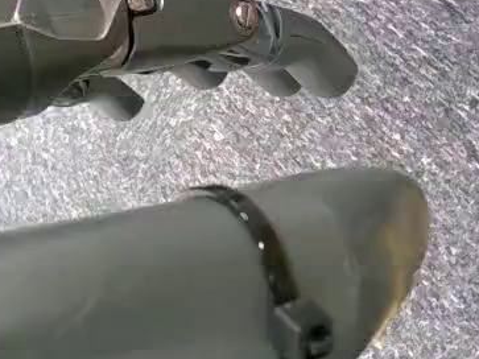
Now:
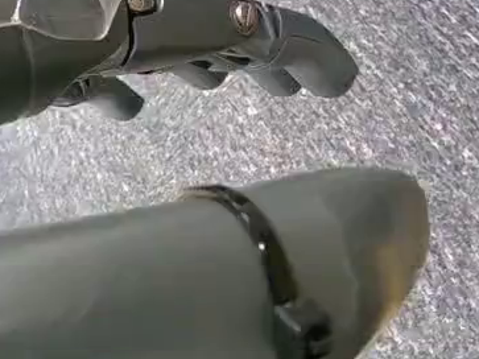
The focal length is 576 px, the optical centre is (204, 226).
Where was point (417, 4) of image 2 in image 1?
[366, 23]
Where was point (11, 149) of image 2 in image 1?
out of view
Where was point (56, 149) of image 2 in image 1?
[29, 190]
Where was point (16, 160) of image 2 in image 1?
out of view
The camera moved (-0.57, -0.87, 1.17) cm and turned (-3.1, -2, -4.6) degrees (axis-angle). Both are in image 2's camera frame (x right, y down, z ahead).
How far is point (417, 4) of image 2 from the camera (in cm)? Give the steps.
Same point in image 1: (366, 23)
Lens distortion: small
With the camera's turn undone = (366, 23) rotated by (3.1, 2, 4.6) degrees = (409, 0)
Shift in x = 409 − 417 = -8 px, too small to triangulate
Estimated depth ≈ 62.2 cm
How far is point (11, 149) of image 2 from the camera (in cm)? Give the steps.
Same point in image 1: out of view, so can't triangulate
Estimated depth ≈ 126.6 cm
